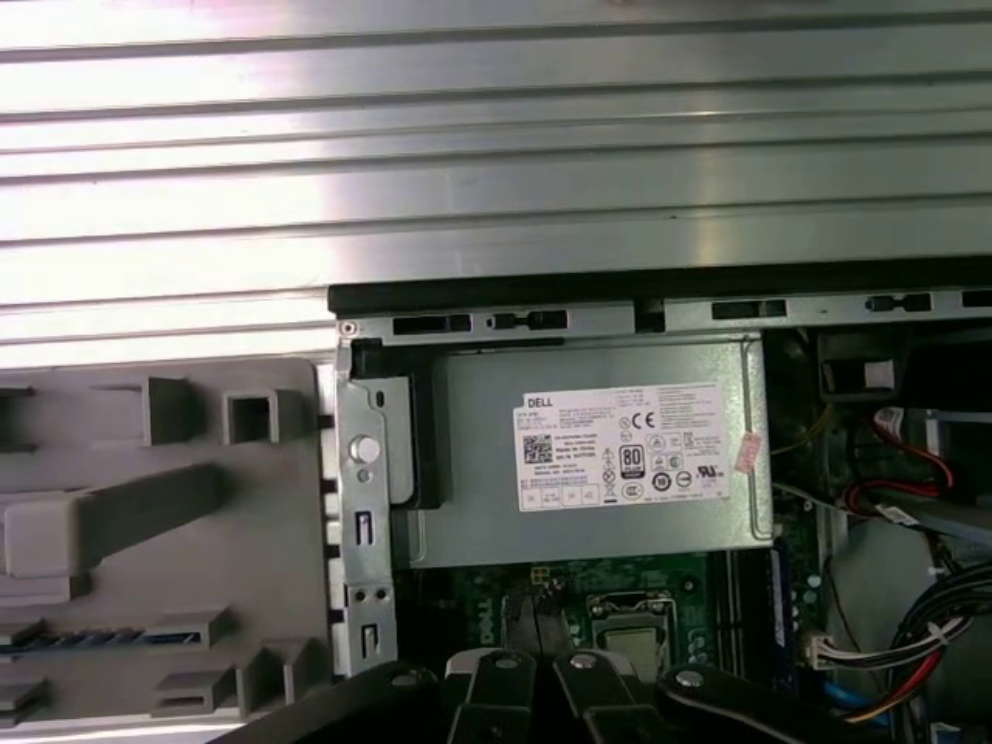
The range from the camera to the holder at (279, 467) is 37 cm.
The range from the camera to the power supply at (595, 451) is 22 cm.
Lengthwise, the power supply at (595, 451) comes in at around 11 cm.
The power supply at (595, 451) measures 8 cm across.
